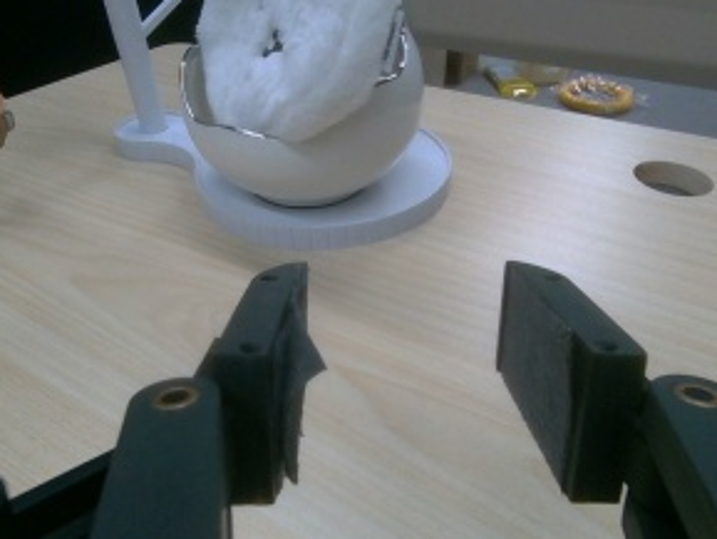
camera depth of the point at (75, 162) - 39.4 centimeters
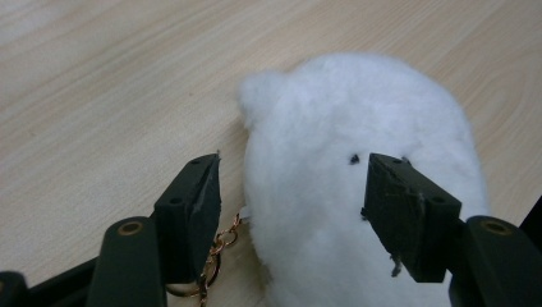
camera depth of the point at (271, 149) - 13.4 centimeters
